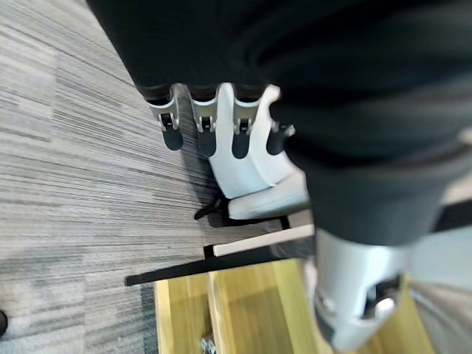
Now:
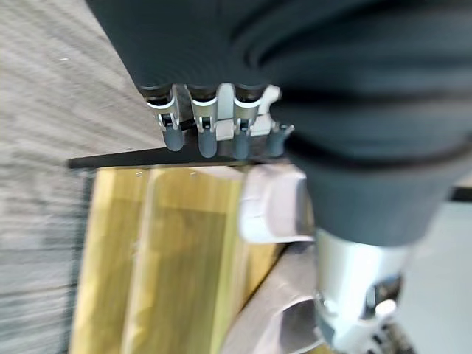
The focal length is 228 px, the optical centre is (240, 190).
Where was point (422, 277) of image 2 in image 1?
out of view
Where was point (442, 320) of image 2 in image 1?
out of view
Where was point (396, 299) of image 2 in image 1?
on the gripper
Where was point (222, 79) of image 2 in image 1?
on the gripper
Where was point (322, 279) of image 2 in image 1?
on the gripper
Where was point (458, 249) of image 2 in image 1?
out of view
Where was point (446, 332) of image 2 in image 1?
out of view
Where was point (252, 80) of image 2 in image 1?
on the gripper
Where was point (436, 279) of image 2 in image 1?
out of view
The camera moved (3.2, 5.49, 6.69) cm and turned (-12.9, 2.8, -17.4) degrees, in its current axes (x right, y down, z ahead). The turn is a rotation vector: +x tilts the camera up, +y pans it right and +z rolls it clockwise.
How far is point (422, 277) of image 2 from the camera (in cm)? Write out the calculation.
Match in image 1: out of view, so can't triangulate
Depth by eye ≈ 34.8 cm
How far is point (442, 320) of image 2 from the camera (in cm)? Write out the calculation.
Match in image 1: out of view, so can't triangulate
Depth by eye ≈ 32.9 cm
